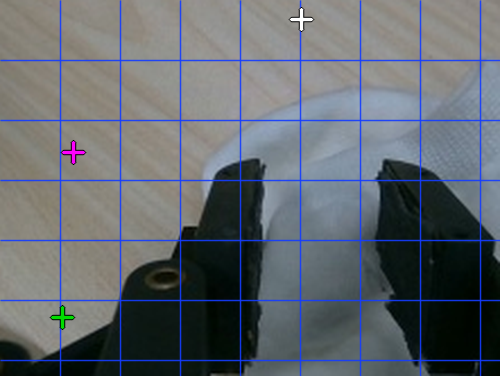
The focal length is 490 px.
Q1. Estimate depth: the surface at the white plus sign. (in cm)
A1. 15.3 cm

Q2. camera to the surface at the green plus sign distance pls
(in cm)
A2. 12.7 cm

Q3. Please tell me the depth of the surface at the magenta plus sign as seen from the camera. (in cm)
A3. 14.3 cm

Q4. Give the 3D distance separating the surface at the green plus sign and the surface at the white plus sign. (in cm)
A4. 11.0 cm

